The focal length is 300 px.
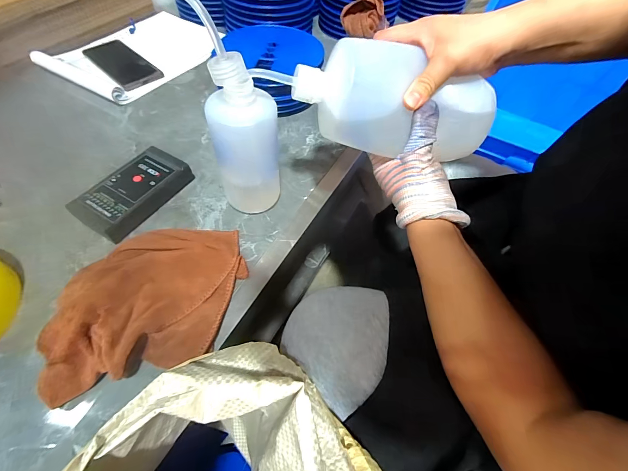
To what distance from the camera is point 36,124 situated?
1.580 feet

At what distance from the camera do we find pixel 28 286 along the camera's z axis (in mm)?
325

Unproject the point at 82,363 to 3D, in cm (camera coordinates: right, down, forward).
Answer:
(-20.2, 11.2, 26.4)

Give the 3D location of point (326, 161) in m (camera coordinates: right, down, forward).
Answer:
(0.019, -0.111, 0.457)

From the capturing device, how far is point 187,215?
388mm

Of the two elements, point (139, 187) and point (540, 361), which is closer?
point (540, 361)

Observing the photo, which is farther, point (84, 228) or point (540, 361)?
point (84, 228)

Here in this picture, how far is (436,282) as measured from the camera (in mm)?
276

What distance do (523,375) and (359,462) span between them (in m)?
0.131

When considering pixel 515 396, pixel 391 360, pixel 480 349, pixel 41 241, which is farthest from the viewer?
pixel 41 241

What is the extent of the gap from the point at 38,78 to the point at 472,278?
0.730m

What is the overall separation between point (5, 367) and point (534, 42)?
56.9cm

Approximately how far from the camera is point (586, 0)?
0.849 feet

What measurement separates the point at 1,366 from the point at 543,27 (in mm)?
576

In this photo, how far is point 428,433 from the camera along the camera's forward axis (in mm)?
249

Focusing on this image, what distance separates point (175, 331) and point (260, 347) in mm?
87

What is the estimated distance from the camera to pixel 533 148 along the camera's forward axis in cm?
59.7

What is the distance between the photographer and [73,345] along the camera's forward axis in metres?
0.256

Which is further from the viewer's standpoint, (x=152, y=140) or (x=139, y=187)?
(x=152, y=140)

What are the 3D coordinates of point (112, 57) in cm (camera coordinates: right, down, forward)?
(-37.7, -33.3, 56.7)

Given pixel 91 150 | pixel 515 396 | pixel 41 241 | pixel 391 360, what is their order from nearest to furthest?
pixel 515 396 < pixel 391 360 < pixel 41 241 < pixel 91 150

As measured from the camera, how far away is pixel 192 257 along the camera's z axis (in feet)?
1.115

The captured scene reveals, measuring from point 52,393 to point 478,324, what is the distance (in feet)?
1.175
